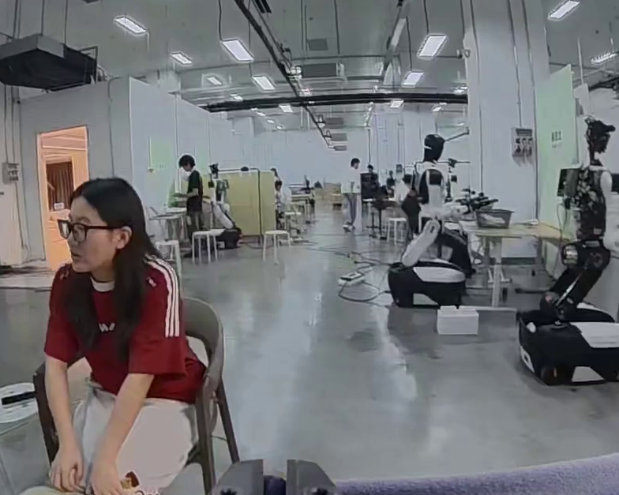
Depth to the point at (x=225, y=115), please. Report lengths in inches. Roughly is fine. 285
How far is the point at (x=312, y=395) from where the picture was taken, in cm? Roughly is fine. 244
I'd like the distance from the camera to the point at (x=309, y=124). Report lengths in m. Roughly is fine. 7.07
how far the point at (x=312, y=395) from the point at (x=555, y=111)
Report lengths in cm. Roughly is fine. 321
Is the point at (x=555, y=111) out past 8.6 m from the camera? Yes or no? no
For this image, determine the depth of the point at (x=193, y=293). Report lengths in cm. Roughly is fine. 482
